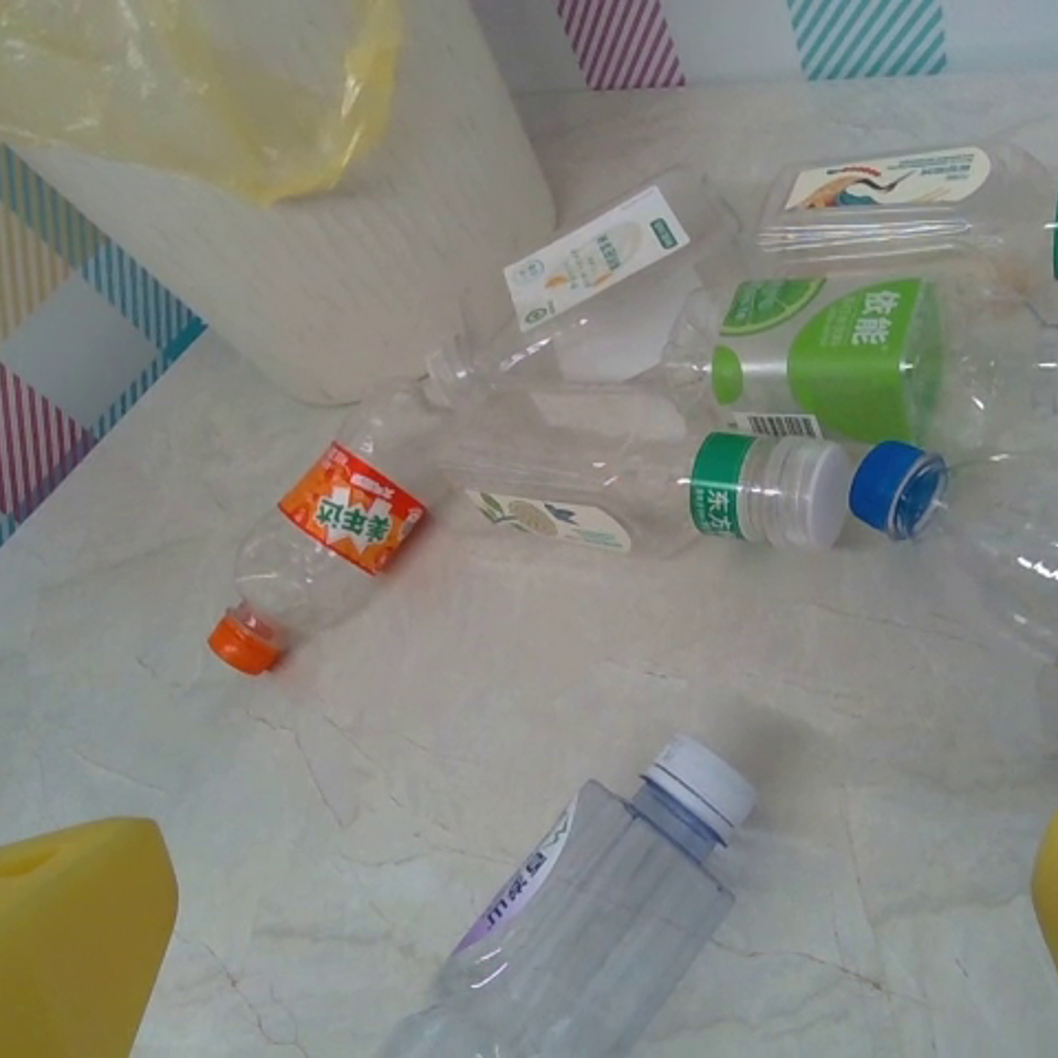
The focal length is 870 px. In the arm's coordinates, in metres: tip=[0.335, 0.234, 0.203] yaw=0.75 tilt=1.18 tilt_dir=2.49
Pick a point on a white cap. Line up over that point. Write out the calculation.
White cap: at (708, 787)
Spot straight below the gripper: below the image
Gap right in the image ≈ -0.027 m
Gap up in the image ≈ 0.070 m
Image right, in the arm's axes = (cos(yaw), sin(yaw)) = (cos(0.75), sin(0.75)) = (0.732, 0.682)
Image up, in the arm's axes = (-sin(yaw), cos(yaw)) = (-0.682, 0.732)
Move = gap right × image right + gap up × image up = -0.027 × (0.732, 0.682) + 0.070 × (-0.682, 0.732) = (-0.068, 0.033) m
Goal = tip + move = (0.335, 0.234) + (-0.068, 0.033) = (0.267, 0.267) m
Distance to move = √((-0.068)² + 0.033²) = 0.076 m
Lined up already (within 0.02 m)? 0.076 ≥ 0.02, so no
